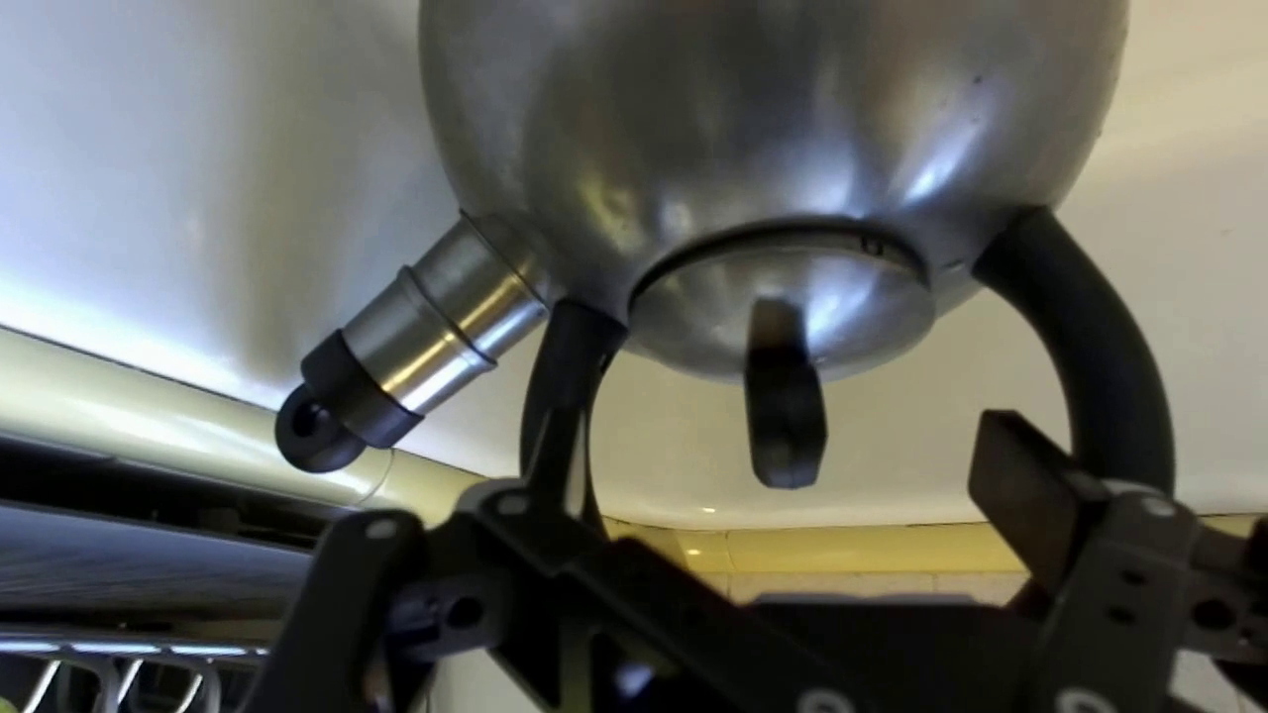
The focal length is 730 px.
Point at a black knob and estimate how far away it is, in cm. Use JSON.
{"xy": [787, 427], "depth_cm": 16.0}
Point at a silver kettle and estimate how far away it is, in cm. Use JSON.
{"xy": [773, 108], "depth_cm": 13.4}
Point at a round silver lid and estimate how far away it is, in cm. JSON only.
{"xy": [684, 307], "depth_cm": 16.2}
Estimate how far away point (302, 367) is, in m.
0.216
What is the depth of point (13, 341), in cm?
17.9
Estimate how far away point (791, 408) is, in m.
0.160
